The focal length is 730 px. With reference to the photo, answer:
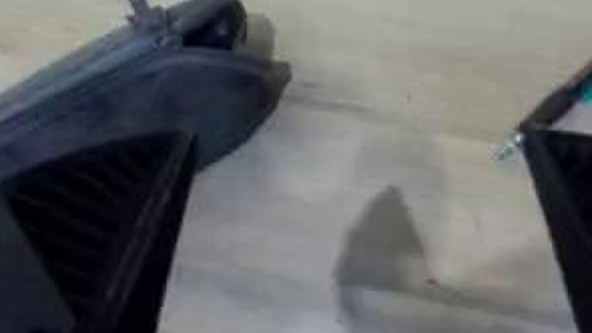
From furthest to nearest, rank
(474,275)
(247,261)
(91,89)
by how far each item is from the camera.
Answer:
(247,261)
(474,275)
(91,89)

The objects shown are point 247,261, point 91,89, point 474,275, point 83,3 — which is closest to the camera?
point 91,89

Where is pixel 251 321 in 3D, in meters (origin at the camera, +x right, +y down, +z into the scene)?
(-0.023, 0.083, 0.414)

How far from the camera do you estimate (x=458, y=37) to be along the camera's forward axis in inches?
15.94

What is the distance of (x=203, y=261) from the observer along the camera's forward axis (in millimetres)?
424

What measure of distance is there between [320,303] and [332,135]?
9.2 centimetres

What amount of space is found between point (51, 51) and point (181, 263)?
0.157 metres

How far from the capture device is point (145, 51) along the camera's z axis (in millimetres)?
352

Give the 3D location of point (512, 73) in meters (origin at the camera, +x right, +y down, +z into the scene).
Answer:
(0.120, -0.051, 0.396)

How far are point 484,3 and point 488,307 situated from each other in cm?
16.7

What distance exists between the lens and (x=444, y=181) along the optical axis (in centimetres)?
39.8

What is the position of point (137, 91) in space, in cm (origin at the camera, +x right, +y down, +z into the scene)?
(-7.7, -3.7, 36.4)

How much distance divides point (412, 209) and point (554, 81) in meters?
0.105

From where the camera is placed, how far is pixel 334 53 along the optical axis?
1.380ft

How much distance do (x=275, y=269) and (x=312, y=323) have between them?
3.5 cm

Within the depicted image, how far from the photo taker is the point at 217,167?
0.429 metres

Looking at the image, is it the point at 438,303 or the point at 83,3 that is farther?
the point at 83,3

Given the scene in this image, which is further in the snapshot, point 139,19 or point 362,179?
point 362,179

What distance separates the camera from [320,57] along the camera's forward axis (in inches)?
16.63

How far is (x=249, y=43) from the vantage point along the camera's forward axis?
1.422ft

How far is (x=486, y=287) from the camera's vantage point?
387 mm

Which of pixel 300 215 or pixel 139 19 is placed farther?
pixel 300 215

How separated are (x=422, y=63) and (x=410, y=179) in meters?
0.066
